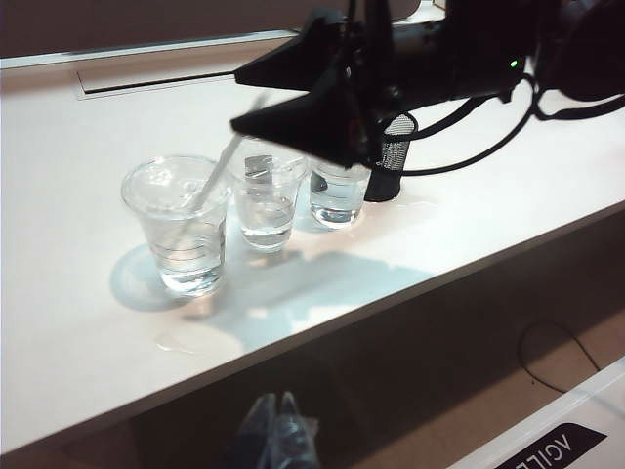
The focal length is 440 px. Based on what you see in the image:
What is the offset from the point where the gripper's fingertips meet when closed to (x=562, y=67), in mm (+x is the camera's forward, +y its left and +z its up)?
(191, -164, 145)

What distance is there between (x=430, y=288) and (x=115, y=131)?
514 mm

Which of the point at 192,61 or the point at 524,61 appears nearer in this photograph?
the point at 524,61

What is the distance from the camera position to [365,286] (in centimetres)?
49.9

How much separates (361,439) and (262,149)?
2.893ft

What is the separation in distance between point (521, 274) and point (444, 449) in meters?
0.73

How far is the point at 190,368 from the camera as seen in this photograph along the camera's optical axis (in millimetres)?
409

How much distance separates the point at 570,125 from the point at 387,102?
0.67 meters

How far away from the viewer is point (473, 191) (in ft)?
2.12

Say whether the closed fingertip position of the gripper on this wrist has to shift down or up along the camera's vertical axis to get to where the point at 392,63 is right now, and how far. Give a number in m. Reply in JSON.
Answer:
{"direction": "up", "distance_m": 0.153}

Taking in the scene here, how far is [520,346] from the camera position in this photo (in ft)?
4.42

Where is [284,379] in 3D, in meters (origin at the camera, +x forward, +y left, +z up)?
(1.198, 0.098, -0.389)

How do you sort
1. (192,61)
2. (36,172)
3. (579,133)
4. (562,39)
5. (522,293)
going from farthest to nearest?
(522,293), (192,61), (579,133), (36,172), (562,39)

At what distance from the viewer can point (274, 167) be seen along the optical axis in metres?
0.46

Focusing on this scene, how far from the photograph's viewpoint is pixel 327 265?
0.52 m

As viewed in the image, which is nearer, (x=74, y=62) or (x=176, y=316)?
(x=176, y=316)

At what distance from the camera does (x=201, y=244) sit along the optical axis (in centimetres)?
41.7

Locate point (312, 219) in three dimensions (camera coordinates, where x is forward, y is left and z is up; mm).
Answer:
(571, 11, 21)

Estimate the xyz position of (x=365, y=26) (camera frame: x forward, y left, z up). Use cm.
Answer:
(29.3, -3.0, 13.7)

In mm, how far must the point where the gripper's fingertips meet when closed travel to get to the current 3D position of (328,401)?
1144

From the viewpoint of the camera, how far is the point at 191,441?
41.86 inches

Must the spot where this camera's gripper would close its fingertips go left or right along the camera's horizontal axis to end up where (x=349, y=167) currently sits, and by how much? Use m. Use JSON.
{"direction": "right", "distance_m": 0.029}

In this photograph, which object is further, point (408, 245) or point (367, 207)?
point (367, 207)

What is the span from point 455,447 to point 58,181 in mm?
1047

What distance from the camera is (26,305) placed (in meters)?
0.44

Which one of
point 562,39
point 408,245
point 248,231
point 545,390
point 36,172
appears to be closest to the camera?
point 562,39

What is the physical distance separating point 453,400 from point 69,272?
104.0cm
